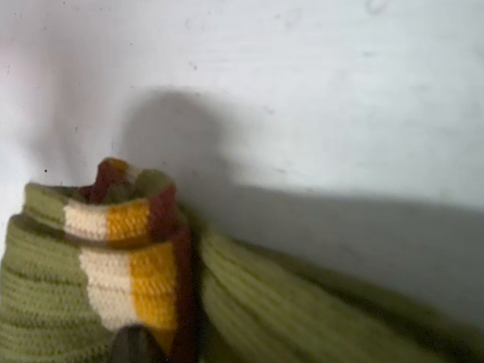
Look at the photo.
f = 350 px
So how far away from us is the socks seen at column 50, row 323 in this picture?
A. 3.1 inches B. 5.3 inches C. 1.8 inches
A.
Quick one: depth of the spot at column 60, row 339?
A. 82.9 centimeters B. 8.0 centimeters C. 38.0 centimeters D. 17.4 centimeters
B.
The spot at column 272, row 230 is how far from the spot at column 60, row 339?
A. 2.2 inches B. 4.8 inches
A.
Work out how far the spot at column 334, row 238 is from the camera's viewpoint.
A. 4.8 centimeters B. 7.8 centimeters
B.
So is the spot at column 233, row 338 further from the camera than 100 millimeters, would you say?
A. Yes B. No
B.
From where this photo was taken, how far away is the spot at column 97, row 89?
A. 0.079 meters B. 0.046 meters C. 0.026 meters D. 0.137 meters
D.
